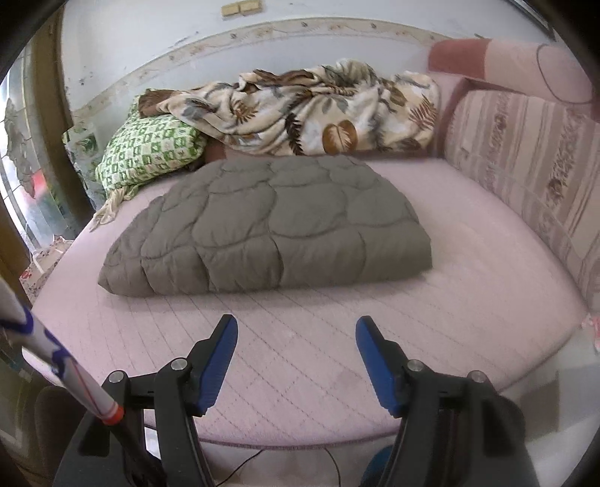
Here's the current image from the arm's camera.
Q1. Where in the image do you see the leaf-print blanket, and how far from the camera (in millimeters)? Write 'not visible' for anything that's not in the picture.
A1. <319, 109>, 622 mm

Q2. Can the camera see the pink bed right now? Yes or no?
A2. yes

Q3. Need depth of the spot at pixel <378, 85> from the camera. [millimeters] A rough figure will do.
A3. Its depth is about 633 mm.

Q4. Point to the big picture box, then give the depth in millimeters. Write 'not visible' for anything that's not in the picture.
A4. not visible

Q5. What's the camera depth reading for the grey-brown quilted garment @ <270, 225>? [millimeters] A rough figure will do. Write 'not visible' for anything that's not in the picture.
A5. About 273 mm.

